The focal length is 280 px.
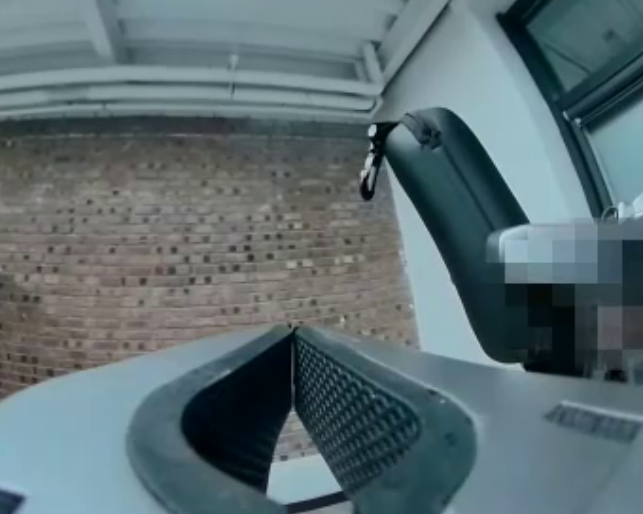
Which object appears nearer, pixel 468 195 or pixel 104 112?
pixel 468 195

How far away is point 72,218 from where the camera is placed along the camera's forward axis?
4.352 ft

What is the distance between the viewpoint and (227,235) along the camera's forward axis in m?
1.65

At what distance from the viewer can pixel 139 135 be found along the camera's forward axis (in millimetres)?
1515

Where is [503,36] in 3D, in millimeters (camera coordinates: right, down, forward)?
(1034, -1112, 1115)

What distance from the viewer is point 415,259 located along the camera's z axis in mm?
1948

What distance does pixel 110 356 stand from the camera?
4.383 feet

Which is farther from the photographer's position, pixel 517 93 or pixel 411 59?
pixel 411 59

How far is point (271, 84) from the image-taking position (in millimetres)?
1446

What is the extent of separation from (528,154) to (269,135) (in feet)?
5.08

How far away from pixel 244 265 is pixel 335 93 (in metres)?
1.25

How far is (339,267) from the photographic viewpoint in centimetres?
185.4

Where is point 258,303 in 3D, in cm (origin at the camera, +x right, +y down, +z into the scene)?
(-36.1, 27.5, 165.5)

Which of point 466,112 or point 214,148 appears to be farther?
point 214,148

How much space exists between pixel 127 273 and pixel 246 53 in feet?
5.32

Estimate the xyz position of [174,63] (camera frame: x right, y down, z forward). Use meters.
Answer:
(-0.996, -1.281, 1.480)

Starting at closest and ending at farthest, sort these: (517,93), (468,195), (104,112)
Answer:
1. (468,195)
2. (517,93)
3. (104,112)

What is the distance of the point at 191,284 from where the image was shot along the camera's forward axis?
5.055 feet

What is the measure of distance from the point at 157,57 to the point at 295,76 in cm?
99.8

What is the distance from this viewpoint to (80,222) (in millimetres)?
1344

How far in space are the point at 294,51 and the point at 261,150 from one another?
0.75 meters

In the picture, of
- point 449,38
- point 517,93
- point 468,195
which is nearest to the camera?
point 468,195

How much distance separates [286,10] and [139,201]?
58.34 inches
